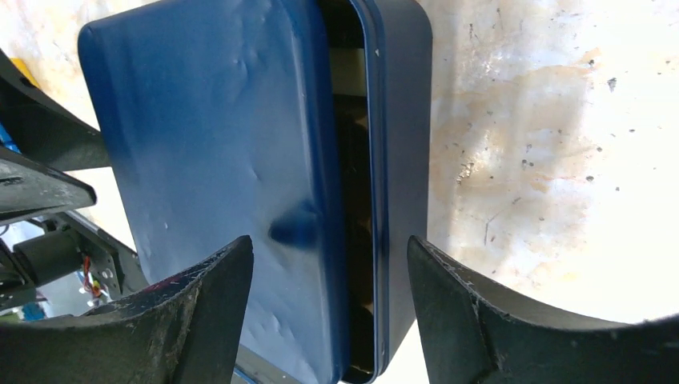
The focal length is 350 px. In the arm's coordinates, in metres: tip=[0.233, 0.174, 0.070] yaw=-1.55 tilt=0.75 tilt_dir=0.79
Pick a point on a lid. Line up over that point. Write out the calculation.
Lid: at (216, 120)
Going straight down, the gripper lands at: (330, 242)
Offset right in the picture ≈ -0.051 m
Offset up in the picture ≈ 0.048 m
Picture right, in the arm's axes = (cos(yaw), sin(yaw)) = (cos(-1.55), sin(-1.55)) = (0.021, -1.000)
Picture up, in the arm's axes = (-sin(yaw), cos(yaw)) = (1.000, 0.021)
Move = offset right × picture right + offset up × picture up = -0.051 × (0.021, -1.000) + 0.048 × (1.000, 0.021) = (0.047, 0.052) m
Goal = tip + move = (0.233, 0.174) + (0.047, 0.052) = (0.280, 0.226) m
Distance to move = √(0.047² + 0.052²) = 0.070 m
Already lined up (within 0.02 m)? 0.070 ≥ 0.02, so no
